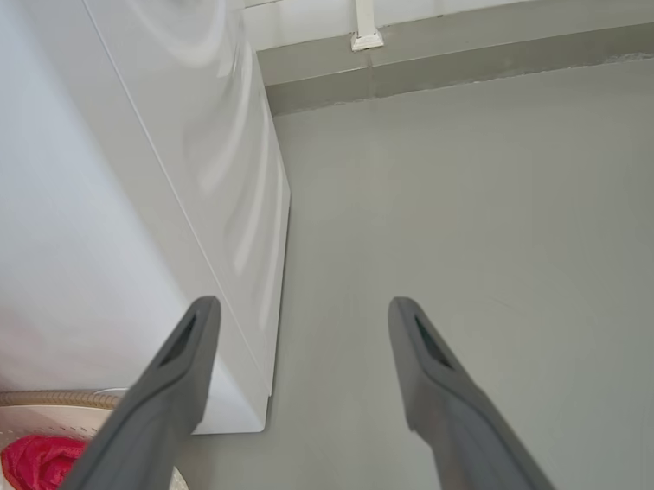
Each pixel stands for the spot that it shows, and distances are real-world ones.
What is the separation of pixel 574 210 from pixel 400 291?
25.5 centimetres

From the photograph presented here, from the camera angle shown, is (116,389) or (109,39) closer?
(109,39)

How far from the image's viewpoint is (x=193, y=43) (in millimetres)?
317

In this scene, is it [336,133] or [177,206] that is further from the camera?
[336,133]

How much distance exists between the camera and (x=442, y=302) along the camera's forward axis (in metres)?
0.51

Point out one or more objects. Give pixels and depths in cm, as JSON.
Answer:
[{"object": "basket", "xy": [48, 404], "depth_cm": 34.8}, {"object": "washing machine", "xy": [82, 188], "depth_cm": 19.9}]

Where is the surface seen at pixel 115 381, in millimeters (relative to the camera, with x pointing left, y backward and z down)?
(173, -335, 112)

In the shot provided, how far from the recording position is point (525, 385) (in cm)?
42.6

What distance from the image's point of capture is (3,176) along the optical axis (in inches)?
7.62

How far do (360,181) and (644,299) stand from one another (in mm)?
392

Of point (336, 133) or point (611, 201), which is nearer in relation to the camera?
point (611, 201)

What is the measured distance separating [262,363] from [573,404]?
0.29 meters

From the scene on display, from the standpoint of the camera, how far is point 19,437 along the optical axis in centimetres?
37.3

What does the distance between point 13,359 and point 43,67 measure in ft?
0.85

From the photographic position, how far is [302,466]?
0.40 meters

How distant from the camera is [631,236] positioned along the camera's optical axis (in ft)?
1.75

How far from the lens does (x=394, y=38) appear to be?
93.8 cm

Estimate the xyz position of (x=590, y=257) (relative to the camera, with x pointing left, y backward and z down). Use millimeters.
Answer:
(-303, -523, 14)
